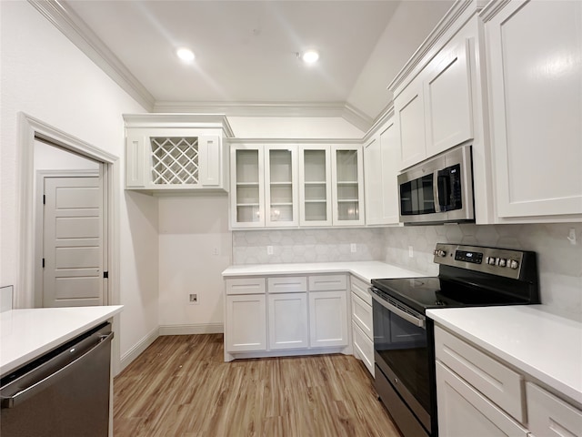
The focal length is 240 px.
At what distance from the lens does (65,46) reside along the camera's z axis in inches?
70.7

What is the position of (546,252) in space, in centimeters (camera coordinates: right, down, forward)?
(127, 17, 120)

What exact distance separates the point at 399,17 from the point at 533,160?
156 centimetres

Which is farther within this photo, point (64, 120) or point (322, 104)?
point (322, 104)

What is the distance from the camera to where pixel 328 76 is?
259cm

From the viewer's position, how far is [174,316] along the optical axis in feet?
10.2

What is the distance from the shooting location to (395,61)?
2182 millimetres

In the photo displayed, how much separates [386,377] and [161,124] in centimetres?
309

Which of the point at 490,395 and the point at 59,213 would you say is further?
the point at 59,213

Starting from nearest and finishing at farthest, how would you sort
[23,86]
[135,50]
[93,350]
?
[93,350]
[23,86]
[135,50]

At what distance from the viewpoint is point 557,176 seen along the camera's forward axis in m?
0.87

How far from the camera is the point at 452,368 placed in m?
1.08

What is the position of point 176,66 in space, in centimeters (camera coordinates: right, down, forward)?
(-113, -151, 239)

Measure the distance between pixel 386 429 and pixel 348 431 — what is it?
26cm

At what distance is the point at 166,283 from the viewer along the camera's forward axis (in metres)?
3.13

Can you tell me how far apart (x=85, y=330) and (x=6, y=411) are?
38cm

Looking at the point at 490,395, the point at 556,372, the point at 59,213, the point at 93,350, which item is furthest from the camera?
the point at 59,213

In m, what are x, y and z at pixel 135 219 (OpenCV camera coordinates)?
(-1.71, 0.02, 2.66)

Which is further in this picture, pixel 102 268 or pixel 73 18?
pixel 102 268

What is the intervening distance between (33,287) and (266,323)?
5.92 ft

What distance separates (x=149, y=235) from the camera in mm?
2936

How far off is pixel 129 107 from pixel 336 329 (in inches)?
127

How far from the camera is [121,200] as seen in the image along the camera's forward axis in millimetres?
2422
